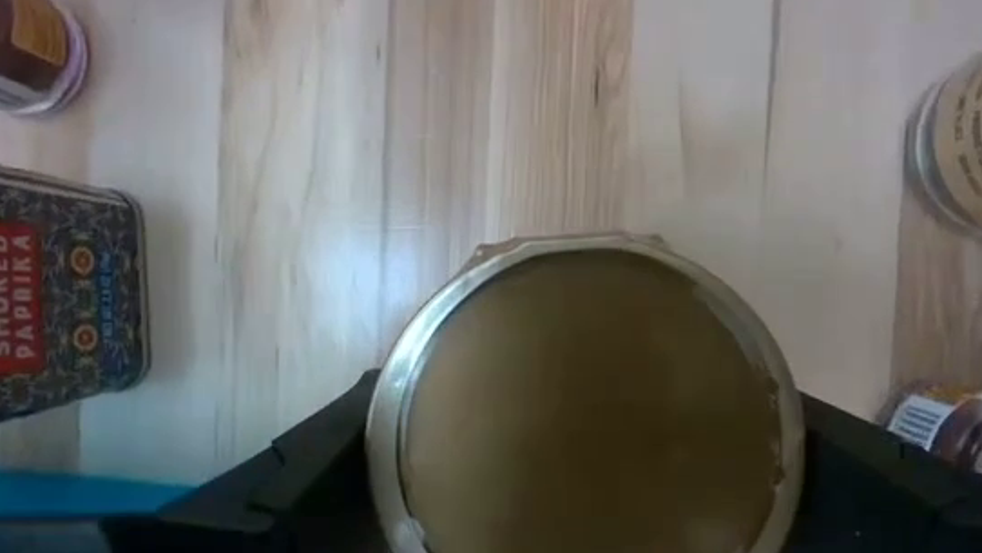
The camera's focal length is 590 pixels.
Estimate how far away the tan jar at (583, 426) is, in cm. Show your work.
Actual size ≈ 5.8 cm
Opposite edges: (366, 426), (803, 426)
Size in pixels = 803 − 366 = 437 px
Depth = focal length × actual size ÷ size in pixels = 590 × 5.8 ÷ 437 = 7.8 cm
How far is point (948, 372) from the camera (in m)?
0.190
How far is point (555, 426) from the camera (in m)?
0.080
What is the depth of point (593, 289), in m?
0.081
